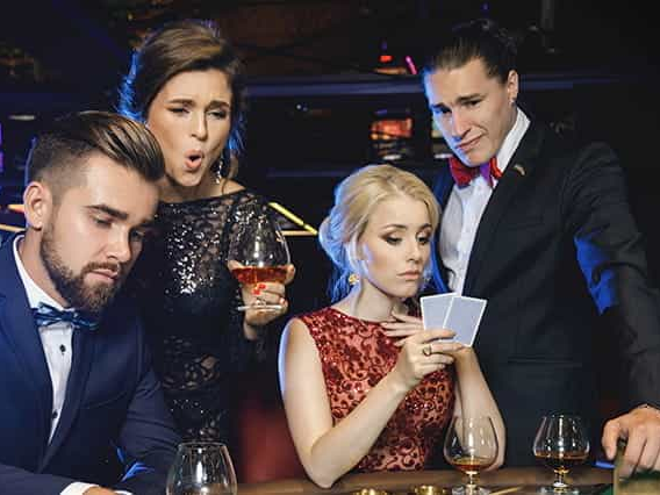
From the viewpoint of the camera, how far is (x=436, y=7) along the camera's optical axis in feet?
21.5

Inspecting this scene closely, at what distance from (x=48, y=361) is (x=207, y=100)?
0.76m

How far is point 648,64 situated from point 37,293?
5260 millimetres

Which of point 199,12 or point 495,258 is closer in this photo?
point 495,258

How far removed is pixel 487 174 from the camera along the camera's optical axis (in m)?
2.63

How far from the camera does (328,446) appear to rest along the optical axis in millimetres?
2132

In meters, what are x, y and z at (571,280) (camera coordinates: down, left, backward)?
(0.09, -0.64, -2.55)

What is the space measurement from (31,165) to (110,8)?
7.54 m

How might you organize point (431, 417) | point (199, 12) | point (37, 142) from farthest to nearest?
point (199, 12)
point (431, 417)
point (37, 142)

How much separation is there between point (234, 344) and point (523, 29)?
4272 millimetres

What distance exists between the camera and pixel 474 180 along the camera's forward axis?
271cm

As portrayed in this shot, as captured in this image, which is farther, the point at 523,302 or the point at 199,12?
the point at 199,12

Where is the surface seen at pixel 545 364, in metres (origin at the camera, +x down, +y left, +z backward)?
(0.30, -0.56, -2.48)

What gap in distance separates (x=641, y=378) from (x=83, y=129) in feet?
4.30

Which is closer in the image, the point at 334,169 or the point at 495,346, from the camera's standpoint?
the point at 495,346

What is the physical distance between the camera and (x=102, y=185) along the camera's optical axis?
1925 millimetres

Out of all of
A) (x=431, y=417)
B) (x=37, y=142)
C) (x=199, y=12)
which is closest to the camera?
(x=37, y=142)

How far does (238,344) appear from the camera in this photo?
247 centimetres

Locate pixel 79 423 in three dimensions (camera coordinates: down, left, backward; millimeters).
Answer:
(376, 535, -1991)

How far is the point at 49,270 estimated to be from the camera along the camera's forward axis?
1974mm

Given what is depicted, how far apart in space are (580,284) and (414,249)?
0.48m

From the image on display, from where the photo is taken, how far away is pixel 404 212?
2.43m

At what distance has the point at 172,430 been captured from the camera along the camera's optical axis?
2.16 meters
